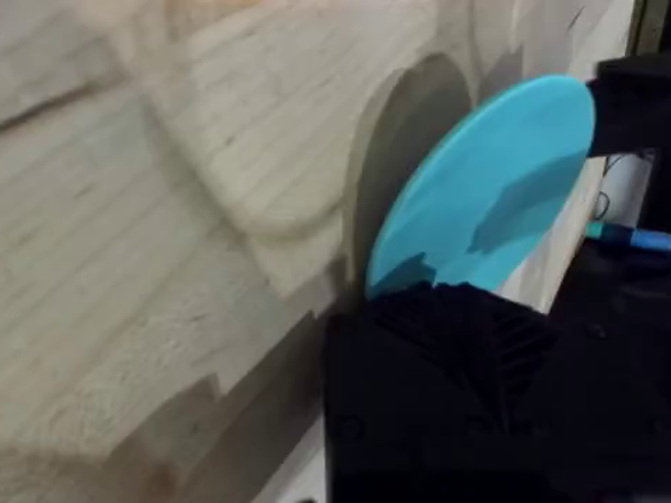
Operator: Checking: how far is the surface at (x=663, y=468) from my camera right now, in m? Leave out the unit.
Robot: 0.105
Operator: Checking: how far is the surface at (x=112, y=481) from my camera right now, in m? Leave out the unit.
Robot: 0.103
Operator: Checking: how far is the surface at (x=257, y=35) from my camera right now, in m? Leave out the unit.
Robot: 0.110
